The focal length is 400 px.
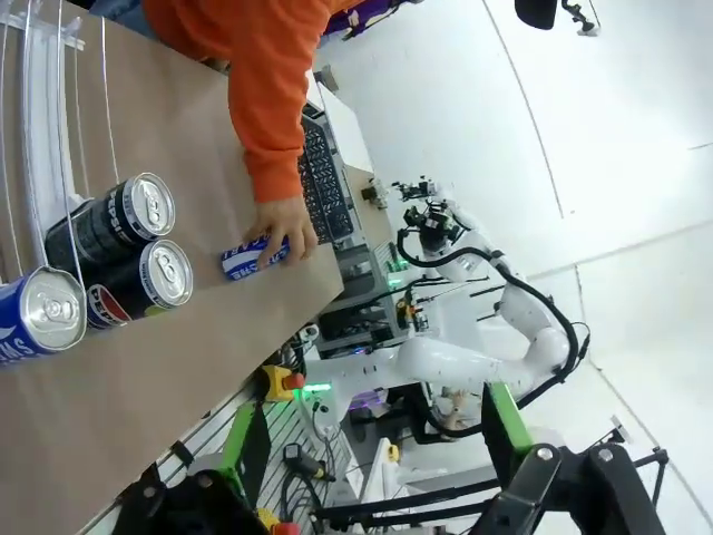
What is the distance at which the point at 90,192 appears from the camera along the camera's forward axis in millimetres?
382

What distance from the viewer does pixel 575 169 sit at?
12.972 ft

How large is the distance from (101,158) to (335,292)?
832mm

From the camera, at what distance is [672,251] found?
3.843 meters

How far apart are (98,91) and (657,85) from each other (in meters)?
5.223

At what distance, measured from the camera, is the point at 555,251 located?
4221 millimetres

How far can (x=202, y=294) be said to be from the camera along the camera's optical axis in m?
0.563

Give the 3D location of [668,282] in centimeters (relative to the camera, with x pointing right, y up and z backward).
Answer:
(369.4, 7.0, -392.6)

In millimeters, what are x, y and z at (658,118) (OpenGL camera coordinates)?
(3409, 1964, -3494)

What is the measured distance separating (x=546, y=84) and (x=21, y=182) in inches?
186.85

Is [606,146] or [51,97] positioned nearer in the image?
[51,97]

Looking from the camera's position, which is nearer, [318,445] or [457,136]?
[318,445]

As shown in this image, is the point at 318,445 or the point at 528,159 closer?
the point at 318,445

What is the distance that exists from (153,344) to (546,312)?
93.8cm

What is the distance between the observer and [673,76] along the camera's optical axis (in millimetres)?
3255

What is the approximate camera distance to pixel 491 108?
4.008 metres

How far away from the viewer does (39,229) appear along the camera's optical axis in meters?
0.299
